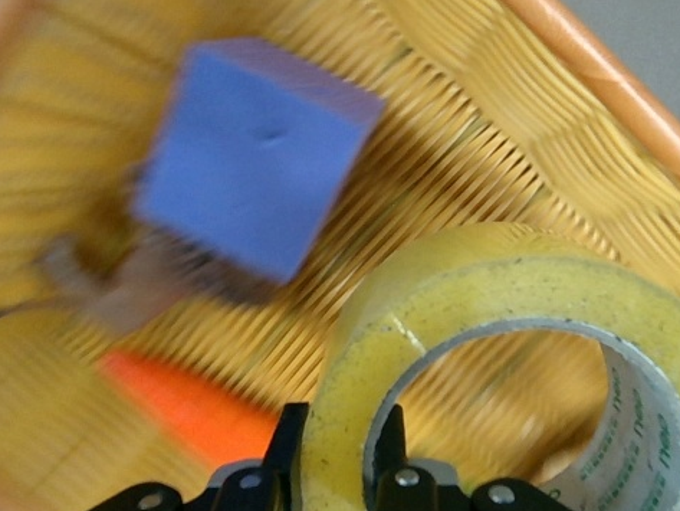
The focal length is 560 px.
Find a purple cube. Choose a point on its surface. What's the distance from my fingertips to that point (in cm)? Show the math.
Where the fingertips would meet: pixel (343, 432), depth ≈ 16.4 cm
Purple cube: pixel (263, 137), depth ≈ 17.9 cm
Ahead = object depth - fingertip depth = 17.9 - 16.4 = 1.5 cm
Right of the fingertips ≈ -2.7 cm
Down from the fingertips ≈ -8.9 cm
Distance = sqrt(ahead^2 + right^2 + down^2) = sqrt(1.5^2 + (-2.7)^2 + (-8.9)^2) = 9.4 cm
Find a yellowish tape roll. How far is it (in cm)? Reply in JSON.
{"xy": [666, 475], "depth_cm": 14.6}
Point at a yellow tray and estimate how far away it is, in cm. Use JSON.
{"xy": [515, 120], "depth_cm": 21.4}
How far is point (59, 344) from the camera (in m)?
0.27
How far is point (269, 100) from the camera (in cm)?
17.6
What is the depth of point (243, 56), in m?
0.18
